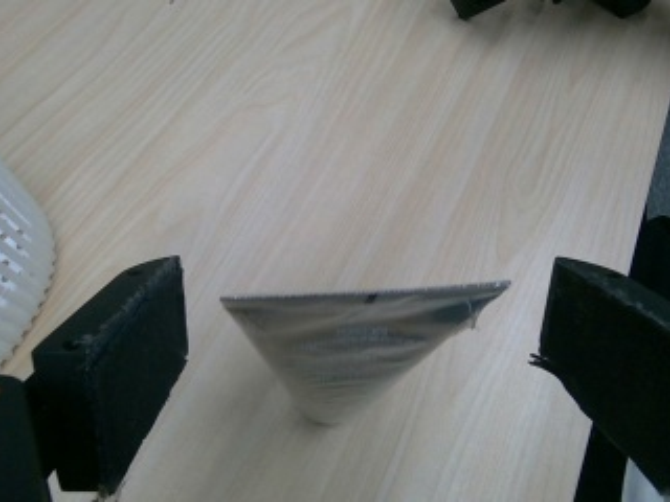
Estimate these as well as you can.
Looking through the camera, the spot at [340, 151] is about 0.288 meters away.
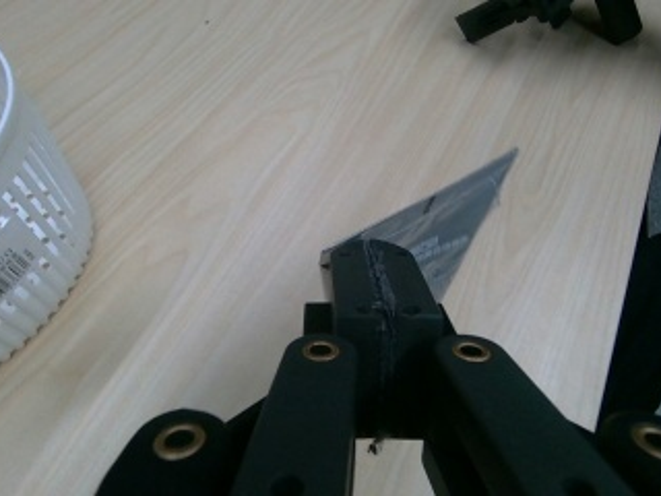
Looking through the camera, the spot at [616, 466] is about 0.056 meters away.
